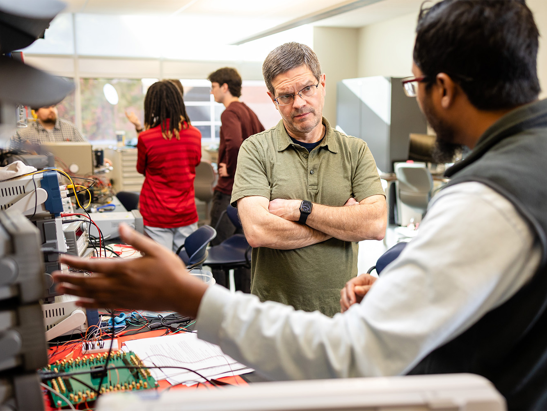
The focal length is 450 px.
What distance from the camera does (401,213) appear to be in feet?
21.2

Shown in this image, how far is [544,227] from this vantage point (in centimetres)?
65

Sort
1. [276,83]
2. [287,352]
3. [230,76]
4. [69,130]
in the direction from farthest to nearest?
[69,130] → [230,76] → [276,83] → [287,352]

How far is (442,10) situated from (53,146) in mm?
3534

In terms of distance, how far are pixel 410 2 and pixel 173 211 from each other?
4866 millimetres

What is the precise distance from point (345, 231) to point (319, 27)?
7.38 m

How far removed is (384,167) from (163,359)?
6.01 m

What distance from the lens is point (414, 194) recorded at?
5300 millimetres

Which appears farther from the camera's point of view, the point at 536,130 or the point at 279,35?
the point at 279,35

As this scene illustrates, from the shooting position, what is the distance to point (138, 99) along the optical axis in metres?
8.31

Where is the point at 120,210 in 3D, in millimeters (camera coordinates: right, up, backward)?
(-1237, -38, -3659)

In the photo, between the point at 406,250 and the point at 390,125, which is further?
the point at 390,125

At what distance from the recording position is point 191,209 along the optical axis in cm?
344

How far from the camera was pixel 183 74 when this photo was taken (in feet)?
27.8

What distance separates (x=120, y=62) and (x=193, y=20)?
1.50 m

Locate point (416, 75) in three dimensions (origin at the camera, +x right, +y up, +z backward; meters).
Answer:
(0.27, 0.24, -0.86)

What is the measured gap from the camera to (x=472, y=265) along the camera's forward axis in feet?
2.15

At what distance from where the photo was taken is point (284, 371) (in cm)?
72

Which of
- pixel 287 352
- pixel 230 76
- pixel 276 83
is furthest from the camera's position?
pixel 230 76

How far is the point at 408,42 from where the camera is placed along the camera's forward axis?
6952 mm

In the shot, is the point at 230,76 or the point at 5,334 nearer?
the point at 5,334

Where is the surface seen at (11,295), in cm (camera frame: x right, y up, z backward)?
(-44, -15, -76)

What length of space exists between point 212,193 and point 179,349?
15.8ft
